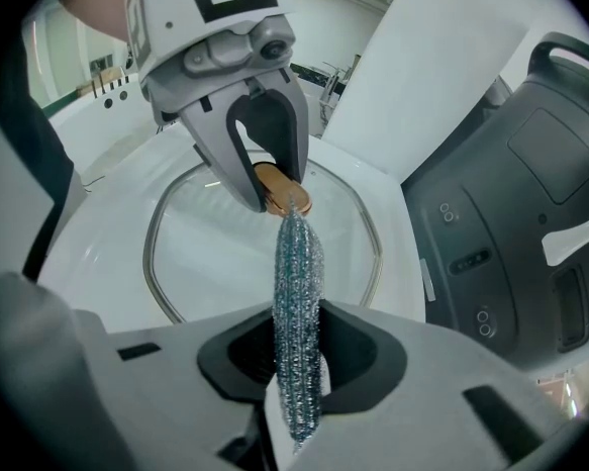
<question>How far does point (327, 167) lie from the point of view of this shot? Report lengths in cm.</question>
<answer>Approximately 26.8 cm</answer>
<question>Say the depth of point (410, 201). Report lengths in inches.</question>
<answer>Approximately 13.8 in</answer>
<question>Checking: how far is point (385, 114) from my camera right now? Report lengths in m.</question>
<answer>Approximately 0.223 m</answer>
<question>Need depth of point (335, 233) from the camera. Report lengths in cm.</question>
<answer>Approximately 21.4 cm</answer>
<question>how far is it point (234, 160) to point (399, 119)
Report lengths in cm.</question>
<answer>Approximately 33.9 cm</answer>
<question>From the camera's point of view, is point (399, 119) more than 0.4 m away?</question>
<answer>No</answer>
